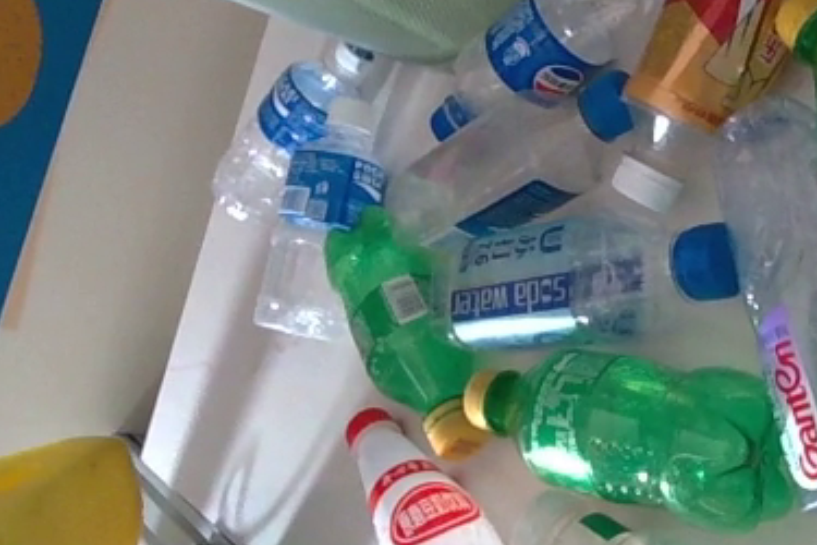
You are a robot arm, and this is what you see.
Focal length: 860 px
If the small green bottle at <380, 273> and the cap at <700, 253> swapped places, which way would the cap at <700, 253> have to move across the image, left or right? Left
Placing a thin print of this photo face down on a lightbox and looking down through the paper, which side would the cap at <700, 253> appear on: left or right? Left
